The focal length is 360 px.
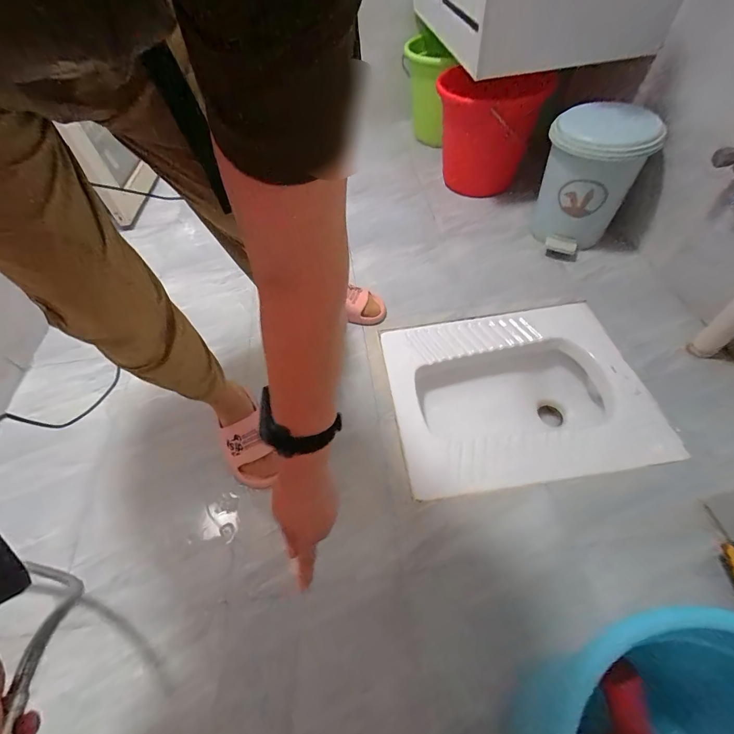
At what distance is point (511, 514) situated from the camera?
67.1 centimetres

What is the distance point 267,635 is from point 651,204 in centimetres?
133.7

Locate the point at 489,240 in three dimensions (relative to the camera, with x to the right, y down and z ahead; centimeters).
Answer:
(42.5, -44.0, 124.7)

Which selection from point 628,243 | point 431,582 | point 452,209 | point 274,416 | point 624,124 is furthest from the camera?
point 452,209

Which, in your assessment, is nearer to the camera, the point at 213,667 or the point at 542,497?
the point at 213,667

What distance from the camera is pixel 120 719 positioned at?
0.524 metres

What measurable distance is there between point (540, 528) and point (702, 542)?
0.254 metres

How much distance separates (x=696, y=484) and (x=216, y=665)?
872 mm

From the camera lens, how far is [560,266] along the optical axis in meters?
1.006

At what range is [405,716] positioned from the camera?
0.534 meters

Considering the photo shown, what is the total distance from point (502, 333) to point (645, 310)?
52.5cm

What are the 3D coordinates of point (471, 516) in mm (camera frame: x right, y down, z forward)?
(196, 281, 676)

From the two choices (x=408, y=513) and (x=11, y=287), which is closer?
(x=408, y=513)

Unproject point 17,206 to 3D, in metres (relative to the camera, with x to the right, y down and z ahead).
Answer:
(-0.338, -0.155, 0.348)

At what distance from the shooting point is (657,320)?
1.024 m

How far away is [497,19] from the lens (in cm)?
76.8

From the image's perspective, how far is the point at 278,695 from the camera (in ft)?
1.828

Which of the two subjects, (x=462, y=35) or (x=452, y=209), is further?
(x=452, y=209)

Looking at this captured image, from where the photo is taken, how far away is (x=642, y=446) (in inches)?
30.99

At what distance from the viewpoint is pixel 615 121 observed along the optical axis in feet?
2.964

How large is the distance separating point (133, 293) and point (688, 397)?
4.091 ft

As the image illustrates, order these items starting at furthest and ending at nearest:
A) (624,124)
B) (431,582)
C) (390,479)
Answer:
(624,124) > (390,479) > (431,582)

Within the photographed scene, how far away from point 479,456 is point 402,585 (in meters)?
0.285
